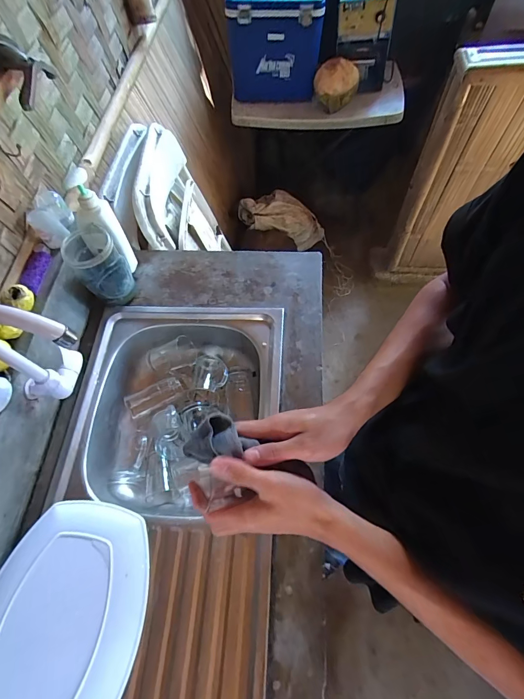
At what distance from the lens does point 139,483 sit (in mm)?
728

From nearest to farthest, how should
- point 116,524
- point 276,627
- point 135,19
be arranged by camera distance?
point 276,627
point 116,524
point 135,19

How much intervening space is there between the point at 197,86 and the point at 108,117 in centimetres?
75.6

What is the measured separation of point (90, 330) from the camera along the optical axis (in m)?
0.812

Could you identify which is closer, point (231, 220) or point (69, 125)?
point (69, 125)

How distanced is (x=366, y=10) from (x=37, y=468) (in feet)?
6.054

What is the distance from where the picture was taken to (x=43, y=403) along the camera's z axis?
67.6cm

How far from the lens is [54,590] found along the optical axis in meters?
0.542

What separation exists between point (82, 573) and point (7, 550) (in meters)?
0.150

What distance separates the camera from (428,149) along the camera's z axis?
1240 millimetres

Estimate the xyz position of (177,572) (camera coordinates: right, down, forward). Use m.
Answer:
(-0.137, 0.359, 0.573)

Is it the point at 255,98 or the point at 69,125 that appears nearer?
the point at 69,125

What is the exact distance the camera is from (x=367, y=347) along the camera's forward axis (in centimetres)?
167.4

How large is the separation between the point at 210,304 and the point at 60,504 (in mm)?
470

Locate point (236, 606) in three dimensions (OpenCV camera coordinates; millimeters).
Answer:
(-39, 391, 541)

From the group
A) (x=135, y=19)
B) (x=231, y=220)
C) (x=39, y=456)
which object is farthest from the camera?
(x=231, y=220)

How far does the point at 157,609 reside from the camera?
55.6 centimetres

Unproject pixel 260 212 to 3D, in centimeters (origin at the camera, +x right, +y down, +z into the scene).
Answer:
(-0.6, -67.0, 173.5)

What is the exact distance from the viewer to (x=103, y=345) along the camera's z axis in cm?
75.7

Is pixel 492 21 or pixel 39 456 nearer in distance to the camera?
pixel 39 456

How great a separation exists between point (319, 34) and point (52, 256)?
136.0cm

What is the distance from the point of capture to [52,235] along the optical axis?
723 millimetres

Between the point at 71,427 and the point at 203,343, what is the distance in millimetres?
318
